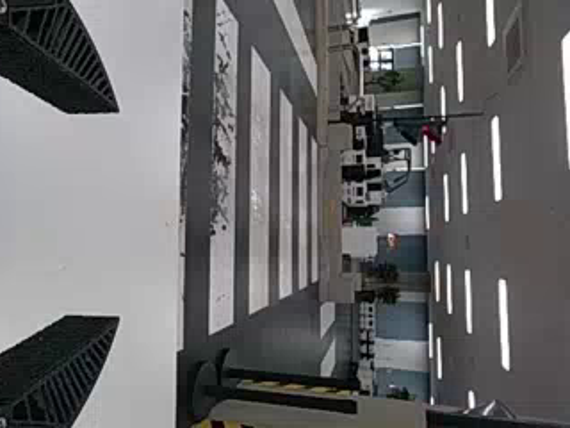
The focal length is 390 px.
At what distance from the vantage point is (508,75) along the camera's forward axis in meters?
5.217

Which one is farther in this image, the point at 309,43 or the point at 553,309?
the point at 309,43

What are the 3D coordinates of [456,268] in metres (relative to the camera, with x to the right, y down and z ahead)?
(3.953, 1.258, 9.239)

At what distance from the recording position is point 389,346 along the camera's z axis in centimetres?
1448.7

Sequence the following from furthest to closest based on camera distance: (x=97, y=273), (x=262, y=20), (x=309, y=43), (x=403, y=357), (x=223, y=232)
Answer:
1. (x=403, y=357)
2. (x=309, y=43)
3. (x=262, y=20)
4. (x=223, y=232)
5. (x=97, y=273)

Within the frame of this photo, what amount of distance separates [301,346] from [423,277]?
33.165ft

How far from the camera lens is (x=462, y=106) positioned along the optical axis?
27.287 ft

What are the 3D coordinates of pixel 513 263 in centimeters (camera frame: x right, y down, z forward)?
(299.9, 64.5, 529.6)

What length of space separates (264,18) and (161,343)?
372.4cm

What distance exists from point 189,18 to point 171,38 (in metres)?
1.874

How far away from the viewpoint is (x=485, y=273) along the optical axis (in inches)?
267.09

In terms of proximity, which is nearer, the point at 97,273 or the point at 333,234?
the point at 97,273

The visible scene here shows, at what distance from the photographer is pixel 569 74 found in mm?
3655

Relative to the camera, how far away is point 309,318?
18.212 feet

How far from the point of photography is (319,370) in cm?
642.3

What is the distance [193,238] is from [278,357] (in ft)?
7.392

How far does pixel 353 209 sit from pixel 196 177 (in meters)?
8.059

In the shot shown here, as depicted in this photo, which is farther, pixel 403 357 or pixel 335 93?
pixel 403 357

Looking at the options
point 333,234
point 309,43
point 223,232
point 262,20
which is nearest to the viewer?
point 223,232

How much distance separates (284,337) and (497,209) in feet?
12.815

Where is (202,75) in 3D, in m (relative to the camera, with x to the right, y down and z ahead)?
(-0.507, -0.842, 2.317)

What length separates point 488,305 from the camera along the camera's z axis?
6.556m

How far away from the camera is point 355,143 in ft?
30.052
